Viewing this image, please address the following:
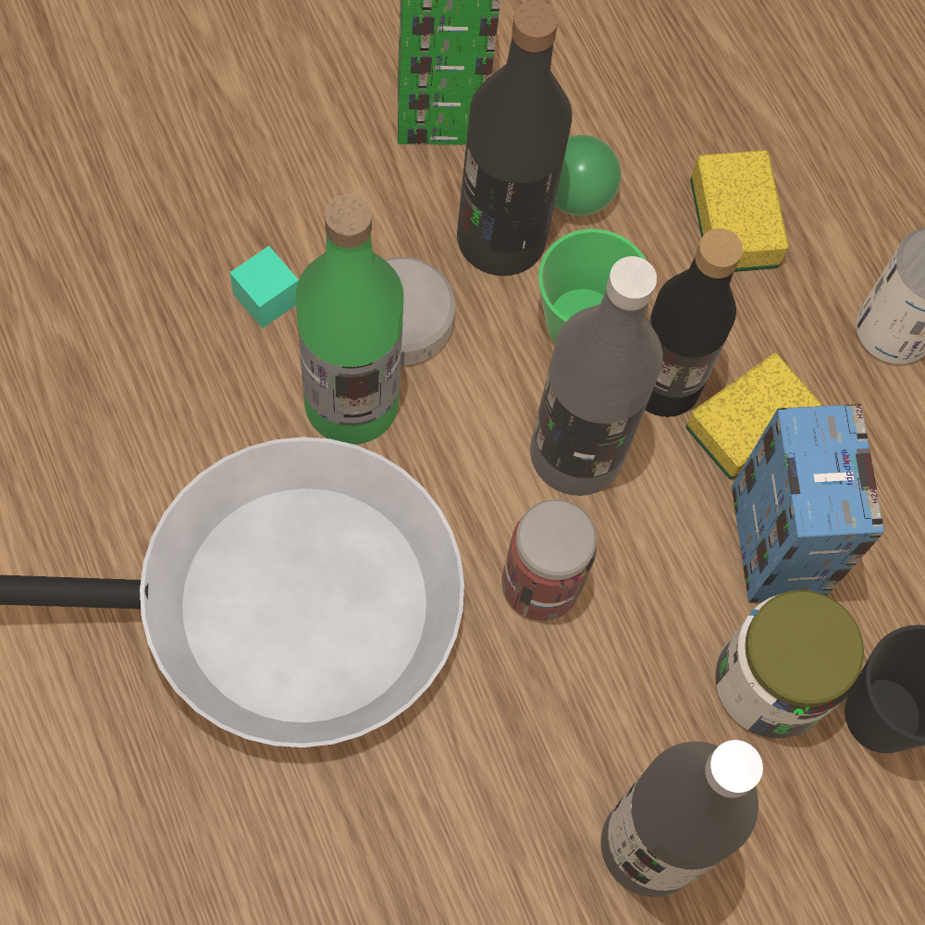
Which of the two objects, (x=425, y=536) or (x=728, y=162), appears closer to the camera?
(x=425, y=536)

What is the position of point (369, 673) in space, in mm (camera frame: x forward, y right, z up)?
(1262, -70, -160)

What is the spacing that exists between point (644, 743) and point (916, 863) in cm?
21.8

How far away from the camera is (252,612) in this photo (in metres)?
1.274

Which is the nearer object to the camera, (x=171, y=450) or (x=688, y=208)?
(x=171, y=450)

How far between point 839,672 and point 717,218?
409 millimetres

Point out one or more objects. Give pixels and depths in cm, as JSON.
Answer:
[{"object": "jar", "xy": [548, 560], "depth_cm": 118.3}, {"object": "bottle", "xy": [683, 816], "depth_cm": 101.9}]

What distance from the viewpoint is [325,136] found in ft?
4.702

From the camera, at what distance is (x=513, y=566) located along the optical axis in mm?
1215

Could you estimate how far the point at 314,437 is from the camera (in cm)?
128.4

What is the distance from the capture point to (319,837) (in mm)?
1220

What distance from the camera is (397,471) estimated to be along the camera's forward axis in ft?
4.197

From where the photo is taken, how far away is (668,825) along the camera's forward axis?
103.3 centimetres

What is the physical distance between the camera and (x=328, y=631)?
1272 millimetres

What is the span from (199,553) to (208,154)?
0.358m

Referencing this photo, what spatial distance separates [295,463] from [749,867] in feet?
1.498

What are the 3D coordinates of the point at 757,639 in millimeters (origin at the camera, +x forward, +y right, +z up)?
(1179, 208, -125)

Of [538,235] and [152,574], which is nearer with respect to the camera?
[152,574]
